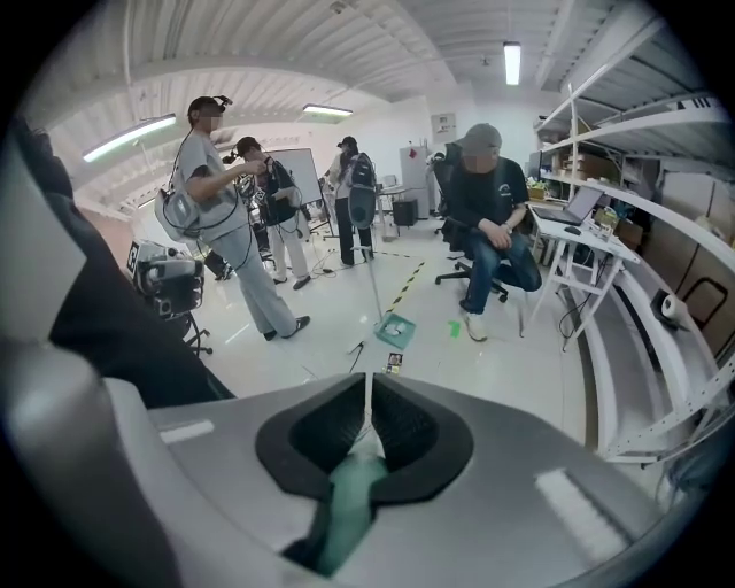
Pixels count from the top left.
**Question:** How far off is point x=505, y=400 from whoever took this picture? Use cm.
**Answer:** 70.5 cm.

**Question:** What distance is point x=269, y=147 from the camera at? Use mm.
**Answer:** 3761 mm.

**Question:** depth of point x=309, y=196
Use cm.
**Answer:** 258.1 cm.

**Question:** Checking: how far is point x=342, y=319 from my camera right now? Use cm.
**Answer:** 146.2 cm.

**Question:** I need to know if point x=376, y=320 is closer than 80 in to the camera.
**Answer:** Yes.

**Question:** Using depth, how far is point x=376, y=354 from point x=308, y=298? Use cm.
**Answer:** 105.2 cm.

